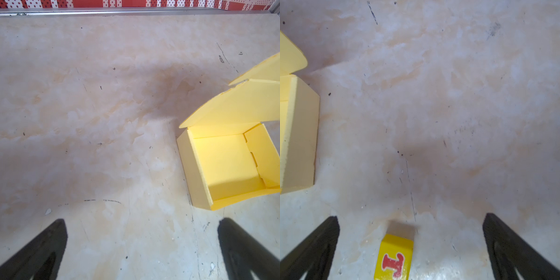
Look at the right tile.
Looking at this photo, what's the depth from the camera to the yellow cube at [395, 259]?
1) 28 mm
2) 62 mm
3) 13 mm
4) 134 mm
4) 134 mm
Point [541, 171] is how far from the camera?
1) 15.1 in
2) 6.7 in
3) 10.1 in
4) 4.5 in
2) 6.7 in
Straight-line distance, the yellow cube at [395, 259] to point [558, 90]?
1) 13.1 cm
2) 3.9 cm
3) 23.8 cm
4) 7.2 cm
3) 23.8 cm
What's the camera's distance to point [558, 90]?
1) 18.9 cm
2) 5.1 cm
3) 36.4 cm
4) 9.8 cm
1) 18.9 cm
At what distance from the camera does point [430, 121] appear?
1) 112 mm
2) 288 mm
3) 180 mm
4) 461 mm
3) 180 mm
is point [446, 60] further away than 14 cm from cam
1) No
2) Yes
2) Yes
